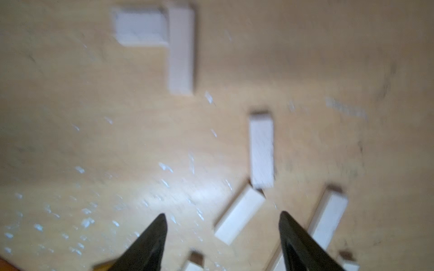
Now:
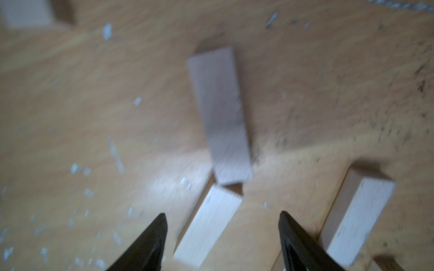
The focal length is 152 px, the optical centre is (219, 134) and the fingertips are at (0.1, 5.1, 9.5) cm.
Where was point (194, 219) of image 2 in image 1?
[234, 210]
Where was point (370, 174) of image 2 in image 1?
[336, 194]
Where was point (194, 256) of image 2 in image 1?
[227, 237]
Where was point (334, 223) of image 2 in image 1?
[315, 222]
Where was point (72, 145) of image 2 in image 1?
[168, 153]
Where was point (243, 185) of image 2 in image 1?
[264, 191]
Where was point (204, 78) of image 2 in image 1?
[257, 131]
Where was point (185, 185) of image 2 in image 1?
[229, 187]
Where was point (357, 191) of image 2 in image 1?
[328, 203]
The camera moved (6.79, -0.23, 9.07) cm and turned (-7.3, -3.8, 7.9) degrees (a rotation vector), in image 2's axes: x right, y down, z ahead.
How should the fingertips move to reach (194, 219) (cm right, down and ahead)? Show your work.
Same point in image 1: (234, 210)
Lens distortion: small
Without the rotation = (234, 210) rotated by (7.3, 3.8, -7.9) degrees = (252, 185)
Parallax in x = 252 − 194 = 58 px
Pixels from centre = 252 − 219 = 33 px
Depth = (focal length × move right − pixels from centre × move ahead) / parallax = (152 × 6.79 − 33 × 9.07) / 58 = (1032.08 − 299.31) / 58 = 732.77 / 58 = 12.6 cm
Right of the camera ≈ -2.0 cm
Down from the camera ≈ 6.6 cm
From the fingertips = (right, down, depth) − fingertips = (-2.0, 6.6, 12.6) − (0.1, 5.1, 9.5) = (-2.1, 1.5, 3.1) cm
Between the fingers? no
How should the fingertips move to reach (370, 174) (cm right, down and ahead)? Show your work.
Same point in image 1: (336, 194)
Lens distortion: small, but non-square pixels can throw off triangulation
Depth ≈ 12.0 cm
Right of the camera ≈ 12.0 cm
Down from the camera ≈ 3.0 cm
From the fingertips = (right, down, depth) − fingertips = (12.0, 3.0, 12.0) − (0.1, 5.1, 9.5) = (11.9, -2.1, 2.5) cm
Between the fingers? no
